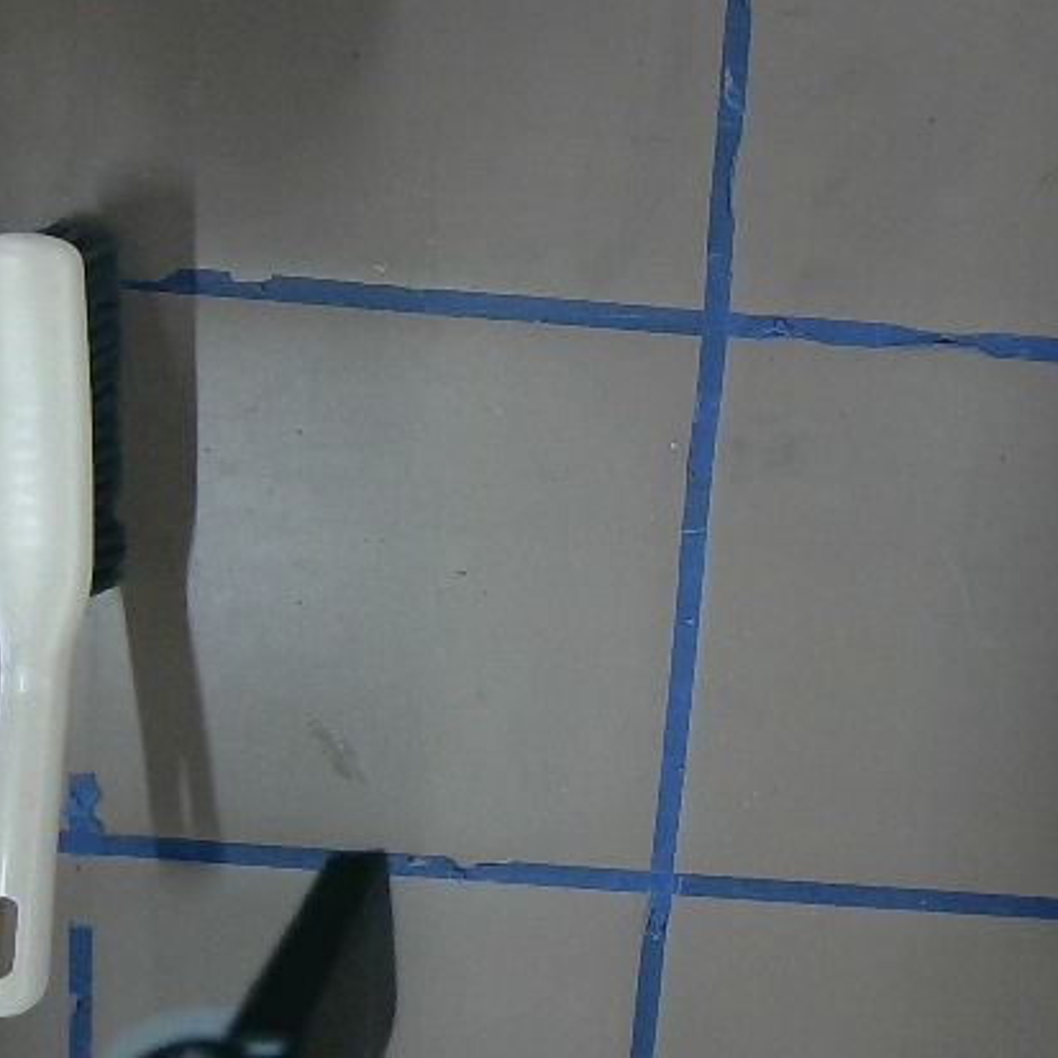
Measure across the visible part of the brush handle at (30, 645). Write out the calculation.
Actual span ≈ 27.0 cm
Edges: (30, 234), (30, 1005)
Span in pixels = 1005 − 234 = 771 px
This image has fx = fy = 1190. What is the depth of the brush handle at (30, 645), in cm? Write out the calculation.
Distance = focal length × actual span / span in pixels = 1190 × 27.0 / 771 = 41.7 cm
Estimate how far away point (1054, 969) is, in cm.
52.0
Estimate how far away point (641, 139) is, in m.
0.462
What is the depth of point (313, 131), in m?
0.459
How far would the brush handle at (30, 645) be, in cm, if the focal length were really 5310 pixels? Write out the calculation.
Distance = focal length × actual span / span in pixels = 5310 × 27.0 / 771 = 186.0 cm
